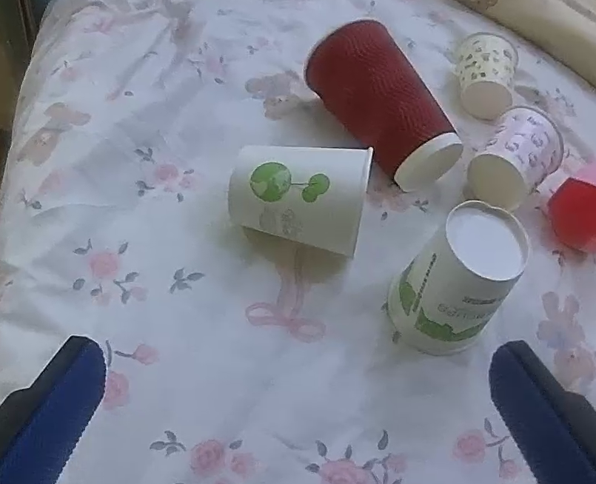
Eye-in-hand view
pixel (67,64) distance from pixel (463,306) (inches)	14.9
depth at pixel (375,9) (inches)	19.9
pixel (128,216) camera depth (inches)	11.5
